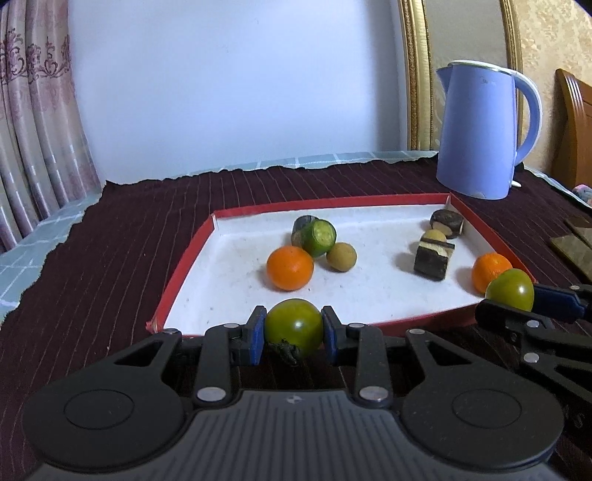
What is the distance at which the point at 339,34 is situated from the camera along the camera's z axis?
648 millimetres

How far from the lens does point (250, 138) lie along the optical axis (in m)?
0.86

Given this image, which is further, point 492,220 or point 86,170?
point 86,170

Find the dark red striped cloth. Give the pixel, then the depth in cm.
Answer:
[110,241], 38.5 cm

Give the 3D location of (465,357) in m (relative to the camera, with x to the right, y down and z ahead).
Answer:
(0.053, 0.034, 0.069)

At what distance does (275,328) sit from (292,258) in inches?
4.52

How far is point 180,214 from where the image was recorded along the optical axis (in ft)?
1.41

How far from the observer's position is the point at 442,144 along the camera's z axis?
42.7cm

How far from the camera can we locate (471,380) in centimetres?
5.7

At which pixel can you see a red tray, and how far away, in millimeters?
(184, 266), 258 millimeters

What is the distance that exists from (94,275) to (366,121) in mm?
826

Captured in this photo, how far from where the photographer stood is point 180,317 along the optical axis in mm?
222

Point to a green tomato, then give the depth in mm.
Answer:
(293, 327), 130 mm

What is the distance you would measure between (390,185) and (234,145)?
0.61m

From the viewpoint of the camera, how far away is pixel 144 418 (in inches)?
1.82

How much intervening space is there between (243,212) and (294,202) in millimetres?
64

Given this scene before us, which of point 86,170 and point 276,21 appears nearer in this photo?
point 276,21

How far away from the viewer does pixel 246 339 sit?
0.11 meters

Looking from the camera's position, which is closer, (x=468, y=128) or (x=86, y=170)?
(x=468, y=128)

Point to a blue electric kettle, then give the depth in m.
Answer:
(477,129), 0.349 m

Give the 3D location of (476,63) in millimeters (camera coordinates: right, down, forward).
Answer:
(286, -288, 292)
